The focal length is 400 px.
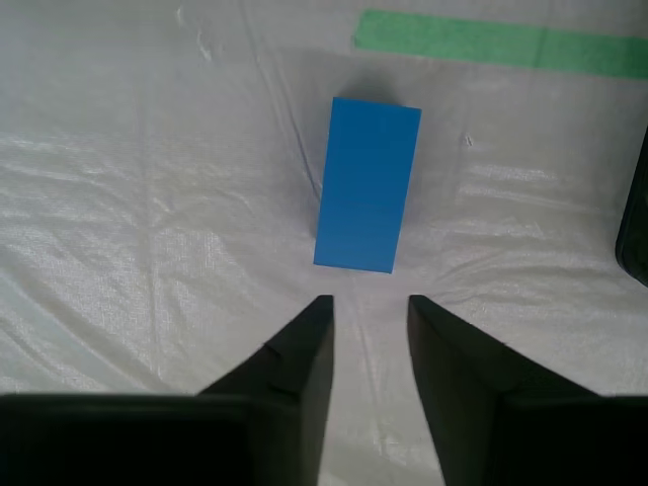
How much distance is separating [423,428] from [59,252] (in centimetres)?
26.4

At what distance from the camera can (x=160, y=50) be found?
20.4 centimetres

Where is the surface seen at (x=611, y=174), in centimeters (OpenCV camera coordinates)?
(15.8, -4.0, 22.3)

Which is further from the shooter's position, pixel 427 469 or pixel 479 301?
pixel 427 469

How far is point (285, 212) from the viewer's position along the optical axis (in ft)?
0.76

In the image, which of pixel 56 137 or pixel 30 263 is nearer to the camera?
pixel 56 137

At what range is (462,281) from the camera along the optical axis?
0.800ft

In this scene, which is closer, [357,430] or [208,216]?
[208,216]

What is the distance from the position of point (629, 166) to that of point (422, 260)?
0.414ft

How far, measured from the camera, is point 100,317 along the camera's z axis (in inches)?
9.95

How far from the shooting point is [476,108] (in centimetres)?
21.2

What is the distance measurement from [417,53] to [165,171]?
0.15m

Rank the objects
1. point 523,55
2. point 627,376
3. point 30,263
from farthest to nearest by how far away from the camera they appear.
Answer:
point 627,376 → point 30,263 → point 523,55

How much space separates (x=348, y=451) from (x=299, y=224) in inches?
6.71

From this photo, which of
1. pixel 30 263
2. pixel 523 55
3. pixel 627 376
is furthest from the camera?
pixel 627 376

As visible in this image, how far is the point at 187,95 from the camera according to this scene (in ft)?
0.69

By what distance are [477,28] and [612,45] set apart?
7.0 cm

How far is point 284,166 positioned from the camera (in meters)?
0.22

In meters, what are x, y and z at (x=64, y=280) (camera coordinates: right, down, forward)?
(-0.166, 0.022, 0.245)

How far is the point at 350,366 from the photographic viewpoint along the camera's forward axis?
26.3 centimetres

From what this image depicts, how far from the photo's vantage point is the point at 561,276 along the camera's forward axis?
9.57 inches

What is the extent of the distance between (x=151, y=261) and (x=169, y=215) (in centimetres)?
3.3

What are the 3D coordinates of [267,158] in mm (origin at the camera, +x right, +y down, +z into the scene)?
(-35, -49, 221)
